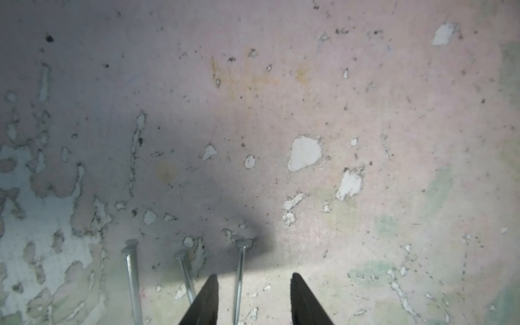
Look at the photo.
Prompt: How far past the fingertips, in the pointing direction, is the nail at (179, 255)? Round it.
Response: 1 cm.

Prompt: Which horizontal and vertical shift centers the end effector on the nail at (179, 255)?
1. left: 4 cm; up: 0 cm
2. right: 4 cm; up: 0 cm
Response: 1. left: 4 cm; up: 0 cm

